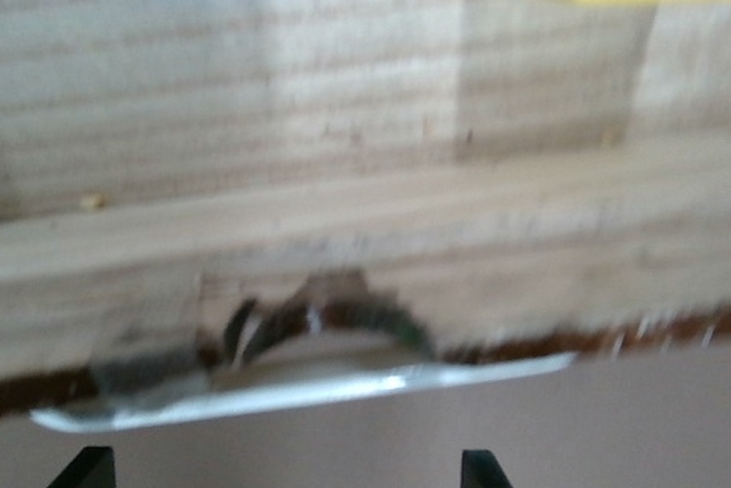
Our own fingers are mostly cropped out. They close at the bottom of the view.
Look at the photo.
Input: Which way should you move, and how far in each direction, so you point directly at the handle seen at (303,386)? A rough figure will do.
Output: That's 0.01 m to the right and 0.04 m up.
